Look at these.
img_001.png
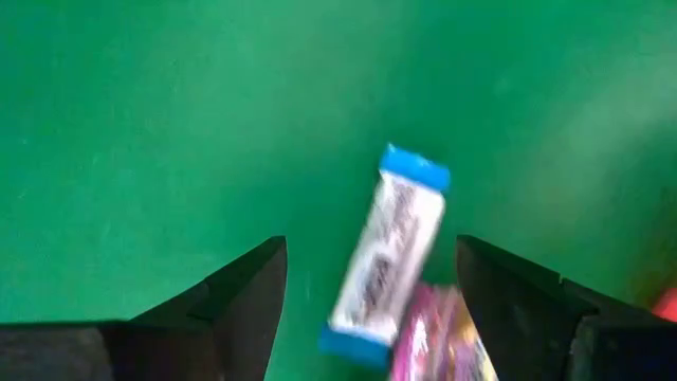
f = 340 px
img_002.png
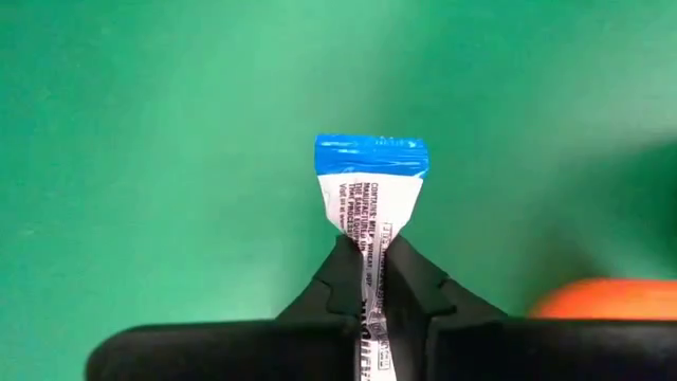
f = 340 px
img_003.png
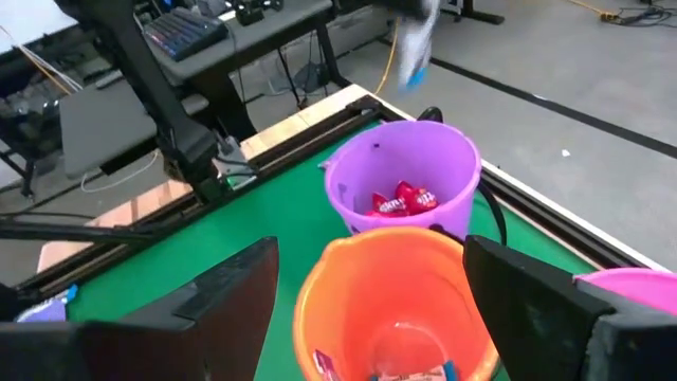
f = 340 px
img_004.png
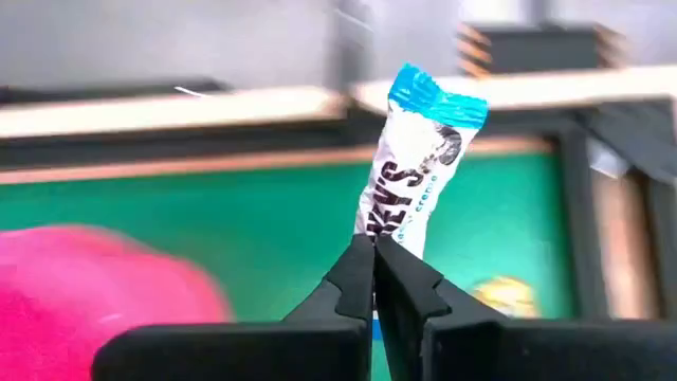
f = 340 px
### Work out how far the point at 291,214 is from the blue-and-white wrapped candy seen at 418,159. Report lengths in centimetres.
14.7 centimeters

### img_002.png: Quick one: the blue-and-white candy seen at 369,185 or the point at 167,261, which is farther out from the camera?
The point at 167,261

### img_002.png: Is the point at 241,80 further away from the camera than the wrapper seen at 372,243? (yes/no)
Yes

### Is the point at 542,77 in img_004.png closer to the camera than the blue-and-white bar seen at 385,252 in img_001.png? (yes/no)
No

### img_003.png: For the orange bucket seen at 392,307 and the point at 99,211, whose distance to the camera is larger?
The point at 99,211

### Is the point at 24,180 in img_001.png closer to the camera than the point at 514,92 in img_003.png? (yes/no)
Yes

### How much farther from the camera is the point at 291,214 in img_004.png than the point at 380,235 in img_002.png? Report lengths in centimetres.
14.2 centimeters

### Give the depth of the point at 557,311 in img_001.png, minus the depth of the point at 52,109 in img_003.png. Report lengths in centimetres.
-272.7 centimeters

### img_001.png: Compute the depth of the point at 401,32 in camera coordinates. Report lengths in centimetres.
16.1 centimeters

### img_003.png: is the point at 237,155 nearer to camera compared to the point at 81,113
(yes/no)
Yes

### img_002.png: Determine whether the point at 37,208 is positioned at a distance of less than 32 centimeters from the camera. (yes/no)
Yes

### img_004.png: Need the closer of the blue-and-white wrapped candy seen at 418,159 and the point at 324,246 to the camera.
The blue-and-white wrapped candy seen at 418,159

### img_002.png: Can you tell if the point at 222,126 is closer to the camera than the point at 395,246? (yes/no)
No

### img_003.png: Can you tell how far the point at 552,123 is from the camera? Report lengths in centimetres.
182.8 centimeters

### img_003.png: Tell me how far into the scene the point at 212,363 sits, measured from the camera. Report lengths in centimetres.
6.3 centimeters

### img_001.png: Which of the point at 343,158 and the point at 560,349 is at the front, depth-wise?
The point at 560,349

